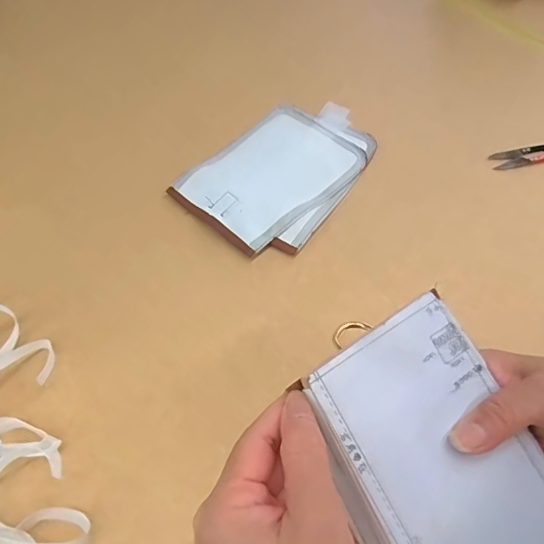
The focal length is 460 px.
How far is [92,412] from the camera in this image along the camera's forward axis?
0.353 m

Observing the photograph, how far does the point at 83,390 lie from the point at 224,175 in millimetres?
240

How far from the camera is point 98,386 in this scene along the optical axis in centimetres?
36.5

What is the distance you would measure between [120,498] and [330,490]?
0.184 metres

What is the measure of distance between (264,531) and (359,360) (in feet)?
0.319

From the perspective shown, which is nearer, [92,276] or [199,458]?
[199,458]

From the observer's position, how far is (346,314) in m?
0.396

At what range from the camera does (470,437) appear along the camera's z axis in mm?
254

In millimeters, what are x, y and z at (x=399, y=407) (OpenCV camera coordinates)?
(70, 75, 254)

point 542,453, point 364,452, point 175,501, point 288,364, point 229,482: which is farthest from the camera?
point 288,364

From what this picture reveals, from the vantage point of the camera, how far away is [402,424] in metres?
0.251

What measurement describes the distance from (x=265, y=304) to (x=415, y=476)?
0.651 ft

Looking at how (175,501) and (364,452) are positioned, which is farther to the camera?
(175,501)

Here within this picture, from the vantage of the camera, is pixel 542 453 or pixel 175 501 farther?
pixel 175 501

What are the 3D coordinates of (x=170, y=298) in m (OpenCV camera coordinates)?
(-0.093, 0.024, 0.419)

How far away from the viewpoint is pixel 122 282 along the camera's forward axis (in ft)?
1.392

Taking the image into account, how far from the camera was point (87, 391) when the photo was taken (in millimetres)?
363

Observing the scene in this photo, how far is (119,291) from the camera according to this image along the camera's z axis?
419 millimetres

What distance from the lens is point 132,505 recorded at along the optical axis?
12.54 inches

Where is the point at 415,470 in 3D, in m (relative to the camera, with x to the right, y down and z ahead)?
(0.077, 0.107, 0.246)

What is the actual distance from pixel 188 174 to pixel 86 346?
197 mm

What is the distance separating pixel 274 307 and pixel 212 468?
14.1 cm

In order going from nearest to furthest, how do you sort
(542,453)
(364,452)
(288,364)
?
(364,452) → (542,453) → (288,364)
